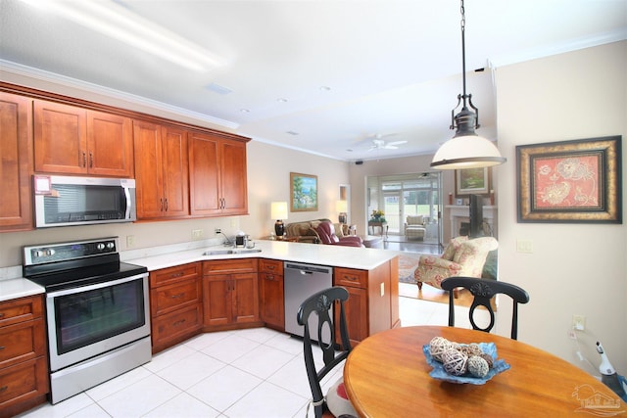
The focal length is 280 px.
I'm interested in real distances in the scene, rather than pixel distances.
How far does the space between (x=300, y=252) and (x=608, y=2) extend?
3165mm

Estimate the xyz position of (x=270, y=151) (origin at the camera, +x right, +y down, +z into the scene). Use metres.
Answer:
(-0.92, -1.25, 5.97)

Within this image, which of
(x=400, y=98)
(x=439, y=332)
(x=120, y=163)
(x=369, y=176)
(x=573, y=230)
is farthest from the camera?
(x=369, y=176)

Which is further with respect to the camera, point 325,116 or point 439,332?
point 325,116

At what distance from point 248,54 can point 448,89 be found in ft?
7.73

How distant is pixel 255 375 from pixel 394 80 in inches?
124

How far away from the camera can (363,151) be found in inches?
287

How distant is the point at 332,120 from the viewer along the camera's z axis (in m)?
4.53

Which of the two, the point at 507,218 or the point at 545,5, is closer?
the point at 545,5

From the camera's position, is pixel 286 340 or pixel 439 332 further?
pixel 286 340

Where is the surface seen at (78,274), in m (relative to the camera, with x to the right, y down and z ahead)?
(-1.97, 0.55, 2.33)

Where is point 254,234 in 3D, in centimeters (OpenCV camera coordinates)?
(-115, 49, 536)

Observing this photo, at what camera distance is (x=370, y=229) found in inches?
359

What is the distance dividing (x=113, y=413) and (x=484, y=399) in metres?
2.39

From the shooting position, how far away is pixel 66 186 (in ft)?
7.59

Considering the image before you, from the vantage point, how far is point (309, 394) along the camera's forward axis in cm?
213

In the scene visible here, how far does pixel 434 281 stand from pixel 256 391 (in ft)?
10.1

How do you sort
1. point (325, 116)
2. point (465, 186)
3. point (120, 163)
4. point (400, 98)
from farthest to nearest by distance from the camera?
point (465, 186)
point (325, 116)
point (400, 98)
point (120, 163)

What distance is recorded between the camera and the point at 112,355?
235cm

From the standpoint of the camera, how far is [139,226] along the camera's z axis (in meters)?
3.11

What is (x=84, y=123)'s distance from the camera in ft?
8.05

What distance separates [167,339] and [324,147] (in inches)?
204

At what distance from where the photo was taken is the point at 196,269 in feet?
10.0
